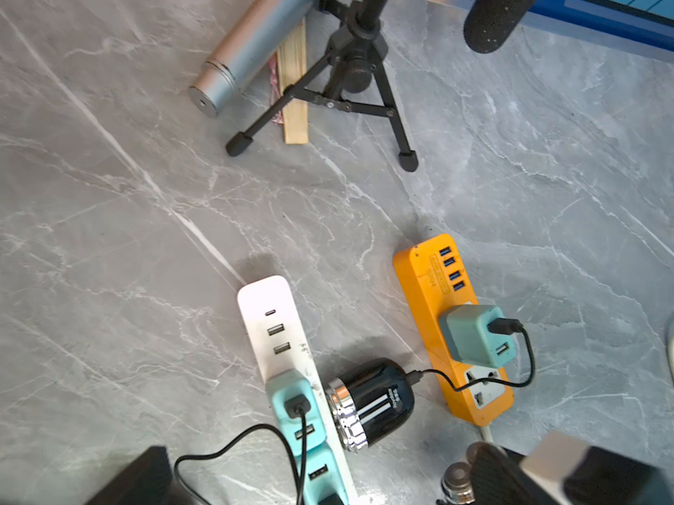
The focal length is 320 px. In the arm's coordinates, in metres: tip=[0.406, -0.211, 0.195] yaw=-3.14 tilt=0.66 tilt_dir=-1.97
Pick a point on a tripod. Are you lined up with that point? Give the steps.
Tripod: at (351, 73)
Where the gripper would land, going straight down: (273, 392)
Offset right in the image ≈ 0.047 m
Offset up in the image ≈ 0.195 m
Image right, in the arm's axes = (cos(yaw), sin(yaw)) = (cos(-3.14), sin(-3.14)) = (-1.000, -0.002)
Image up, in the arm's axes = (-sin(yaw), cos(yaw)) = (0.002, -1.000)
Move = offset right × image right + offset up × image up = 0.047 × (-1.000, -0.002) + 0.195 × (0.002, -1.000) = (-0.047, -0.195) m
Goal = tip + move = (0.406, -0.211) + (-0.047, -0.195) = (0.359, -0.406) m
Length of the move = √((-0.047)² + (-0.195)²) = 0.201 m
Lined up (within 0.02 m)? 0.201 ≥ 0.02, so no
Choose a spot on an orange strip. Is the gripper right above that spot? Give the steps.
Orange strip: at (423, 291)
Where the gripper would land, going straight down: (273, 392)
Offset right in the image ≈ 0.133 m
Offset up in the image ≈ 0.064 m
Image right, in the arm's axes = (cos(yaw), sin(yaw)) = (cos(-3.14), sin(-3.14)) = (-1.000, -0.002)
Image up, in the arm's axes = (-sin(yaw), cos(yaw)) = (0.002, -1.000)
Move = offset right × image right + offset up × image up = 0.133 × (-1.000, -0.002) + 0.064 × (0.002, -1.000) = (-0.133, -0.064) m
Goal = tip + move = (0.406, -0.211) + (-0.133, -0.064) = (0.273, -0.275) m
Length of the move = √((-0.133)² + (-0.064)²) = 0.148 m
Lined up (within 0.02 m)? 0.148 ≥ 0.02, so no
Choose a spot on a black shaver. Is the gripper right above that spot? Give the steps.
Black shaver: at (371, 401)
Where the gripper would land, going straight down: (273, 392)
Offset right in the image ≈ 0.082 m
Offset up in the image ≈ -0.018 m
Image right, in the arm's axes = (cos(yaw), sin(yaw)) = (cos(-3.14), sin(-3.14)) = (-1.000, -0.002)
Image up, in the arm's axes = (-sin(yaw), cos(yaw)) = (0.002, -1.000)
Move = offset right × image right + offset up × image up = 0.082 × (-1.000, -0.002) + (-0.018) × (0.002, -1.000) = (-0.082, 0.018) m
Goal = tip + move = (0.406, -0.211) + (-0.082, 0.018) = (0.324, -0.193) m
Length of the move = √((-0.082)² + 0.018²) = 0.084 m
Lined up (within 0.02 m)? 0.084 ≥ 0.02, so no
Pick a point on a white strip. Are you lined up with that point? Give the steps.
White strip: at (268, 318)
Where the gripper would land, going straight down: (273, 392)
Offset right in the image ≈ 0.001 m
Offset up in the image ≈ 0.043 m
Image right, in the arm's axes = (cos(yaw), sin(yaw)) = (cos(-3.14), sin(-3.14)) = (-1.000, -0.002)
Image up, in the arm's axes = (-sin(yaw), cos(yaw)) = (0.002, -1.000)
Move = offset right × image right + offset up × image up = 0.001 × (-1.000, -0.002) + 0.043 × (0.002, -1.000) = (-0.001, -0.043) m
Goal = tip + move = (0.406, -0.211) + (-0.001, -0.043) = (0.405, -0.254) m
Length of the move = √((-0.001)² + (-0.043)²) = 0.043 m
Lined up (within 0.02 m)? 0.043 ≥ 0.02, so no
